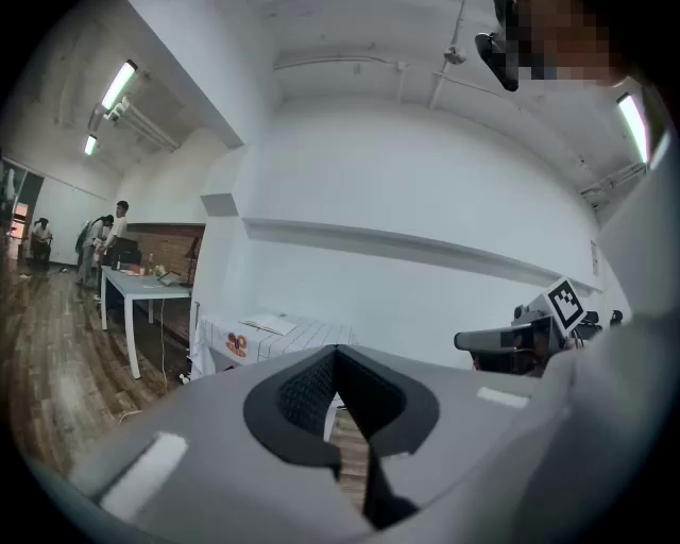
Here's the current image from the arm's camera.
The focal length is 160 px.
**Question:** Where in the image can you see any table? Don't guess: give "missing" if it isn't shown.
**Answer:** (279, 342)

